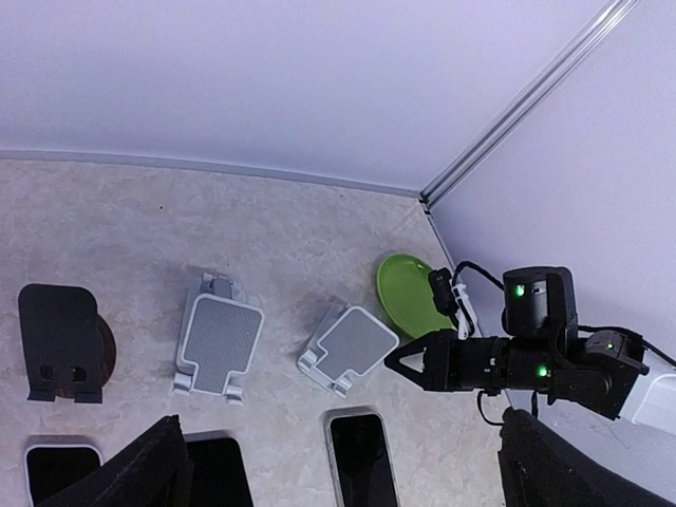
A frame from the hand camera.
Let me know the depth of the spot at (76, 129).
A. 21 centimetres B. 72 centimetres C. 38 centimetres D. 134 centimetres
C.
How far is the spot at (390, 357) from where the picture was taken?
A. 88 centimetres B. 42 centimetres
B.
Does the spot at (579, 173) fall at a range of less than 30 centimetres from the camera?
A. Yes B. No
B.
